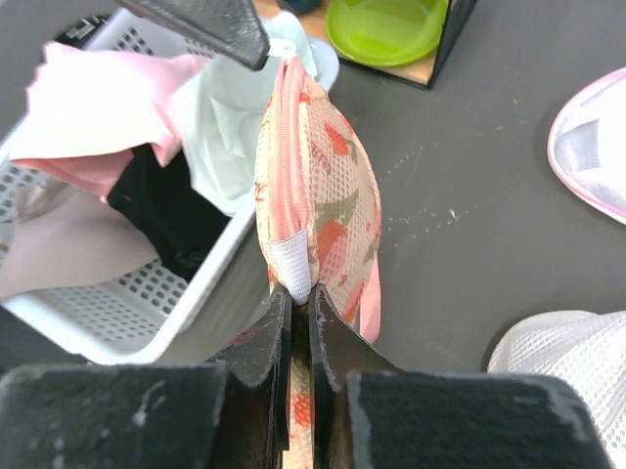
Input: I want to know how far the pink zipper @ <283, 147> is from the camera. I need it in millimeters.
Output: It's 143 millimeters away.
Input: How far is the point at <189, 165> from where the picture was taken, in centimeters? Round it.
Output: 32 centimeters.
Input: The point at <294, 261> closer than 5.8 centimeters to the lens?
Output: No.
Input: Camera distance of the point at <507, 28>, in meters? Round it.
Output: It's about 0.48 meters away.
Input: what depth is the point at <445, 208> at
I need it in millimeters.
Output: It's about 410 millimeters away.
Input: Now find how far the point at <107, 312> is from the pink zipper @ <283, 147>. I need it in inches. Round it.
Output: That's roughly 12 inches.
